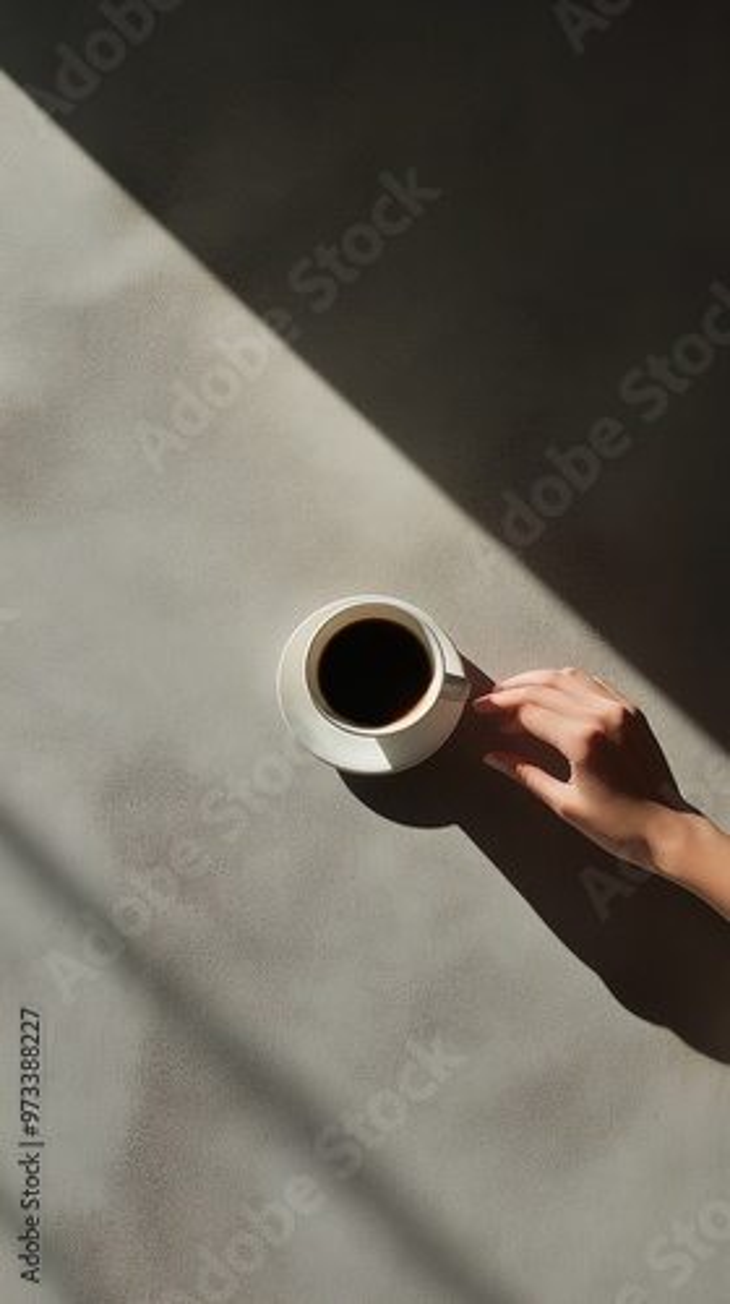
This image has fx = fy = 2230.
Report the point-to-point distance between the white saucer at (337,736) and the cup rim at (408,624). (Unit: cm) Roughly is fine. Write numbers in words.
Answer:
Nine centimetres.
distance the point at (457,953) and the point at (723,129)
(Unit: cm) Roughly is fine. Write numbers in words.
Answer:
Fifty-nine centimetres.
Find the distance between the cup rim and the camera. (Unit: cm) Roughly is fine. Write numbers in words.
Answer:
One hundred forty-four centimetres.
how far away is the point at (355,397) from the point at (95,687)
(Unit: cm) Roughly is fine. Write numbers in words.
Answer:
Twenty-seven centimetres.
